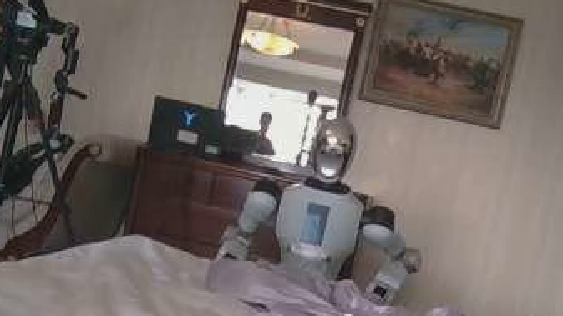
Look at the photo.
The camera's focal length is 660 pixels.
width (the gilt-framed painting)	0.79 metres
